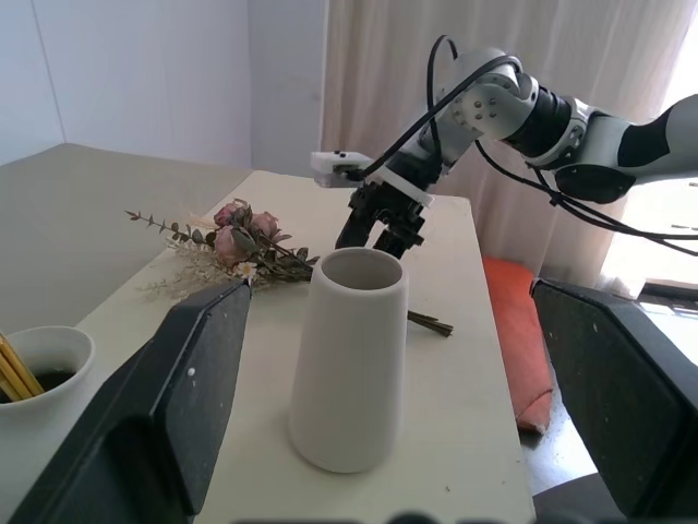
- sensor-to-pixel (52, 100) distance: 812 mm.
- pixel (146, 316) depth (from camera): 420 mm.
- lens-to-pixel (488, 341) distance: 423 mm.
